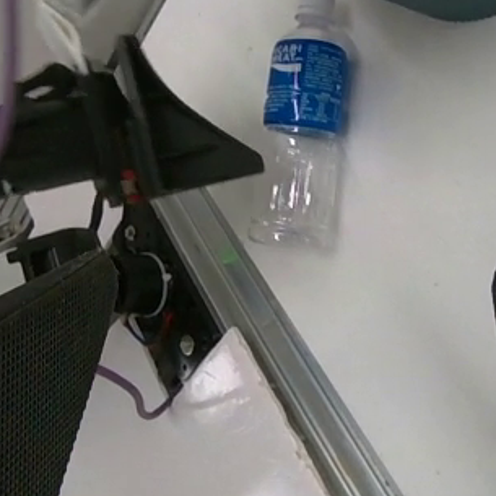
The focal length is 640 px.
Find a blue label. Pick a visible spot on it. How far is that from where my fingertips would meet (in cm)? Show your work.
Where the fingertips would meet: pixel (301, 263), depth: about 14.9 cm
Blue label: pixel (308, 69), depth: about 49.0 cm
Forward = object depth - fingertip depth = 49.0 - 14.9 = 34.1 cm
Right of the fingertips: about -1.0 cm
Down from the fingertips: about -11.1 cm
Straight-line distance = sqrt(forward^2 + right^2 + down^2) = sqrt(34.1^2 + (-1.0)^2 + (-11.1)^2) = 35.9 cm
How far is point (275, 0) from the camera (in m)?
0.60
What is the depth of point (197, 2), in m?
0.67
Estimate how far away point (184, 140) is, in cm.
40.2
